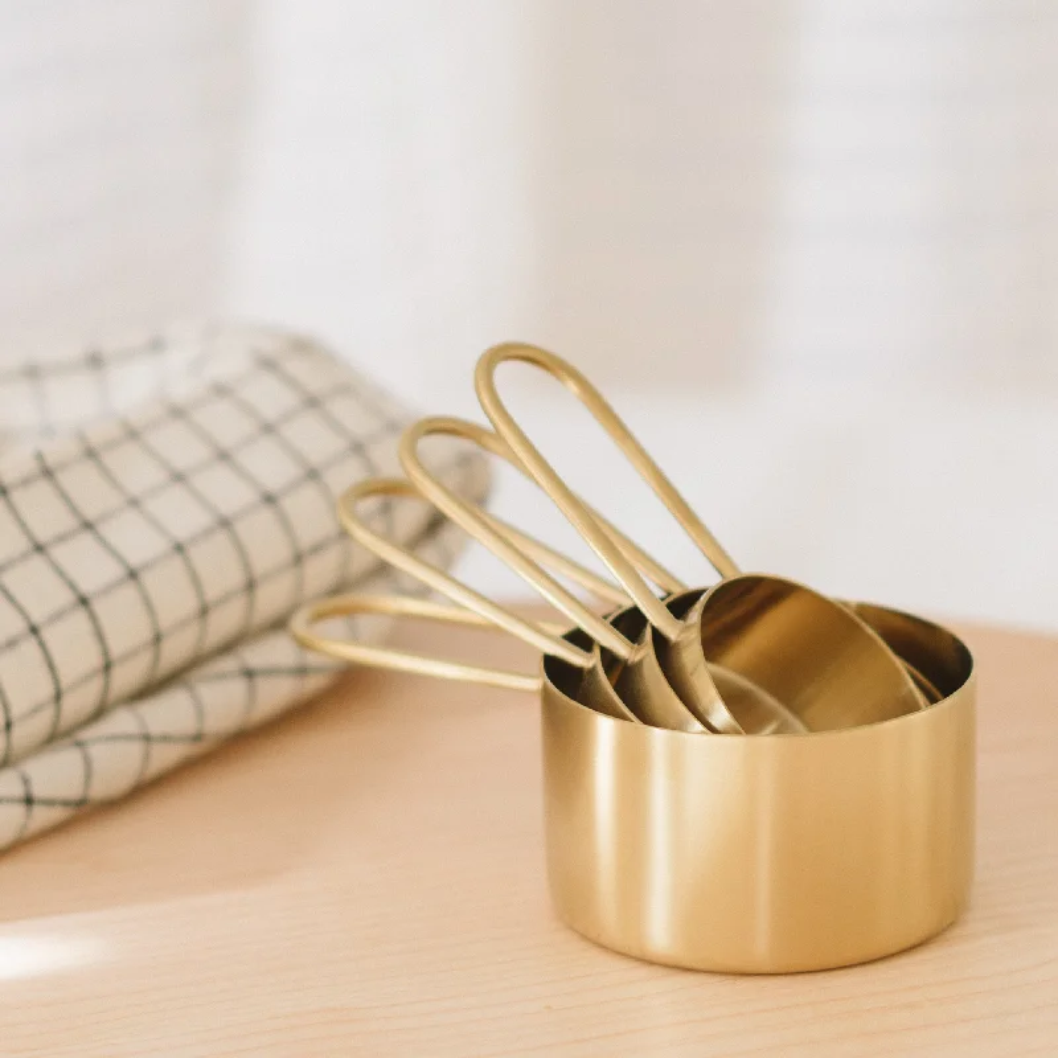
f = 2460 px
How far does the measuring cup rim seen at [787, 737] lie from the point of view of this shot?
1: 18 in
2: 38 in

1

How far does the spot at pixel [221, 523] lie from the point of view of this shot?
1: 24 in
2: 7 in
3: 47 in
4: 13 in

1

How far does the set of brass measuring cups lie from the point of view of this shot?
1: 19 in
2: 31 in

1

How far does the handle loop seen at [568, 493] lie from the point of view of this shot?
1: 19 in
2: 41 in
3: 9 in

1

How far does the spot at pixel [1004, 790] lie from the point of view of this shot?
1: 13 in
2: 22 in

2

How far does the spot at pixel [837, 847] lie from the point of view of this shot?
1: 11 in
2: 7 in
3: 19 in

3

